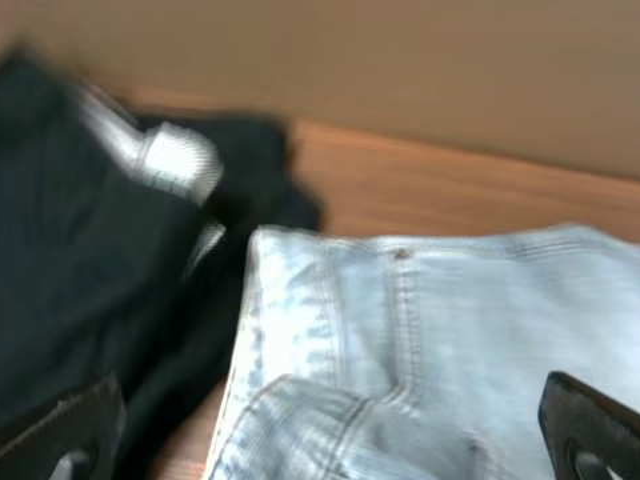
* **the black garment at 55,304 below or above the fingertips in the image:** above
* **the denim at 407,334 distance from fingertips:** 17.5 centimeters
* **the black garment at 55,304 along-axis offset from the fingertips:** 10.1 centimeters
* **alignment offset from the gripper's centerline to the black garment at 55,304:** left 13.4 centimeters, down 4.6 centimeters
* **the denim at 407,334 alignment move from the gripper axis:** right 4.4 centimeters, down 9.4 centimeters
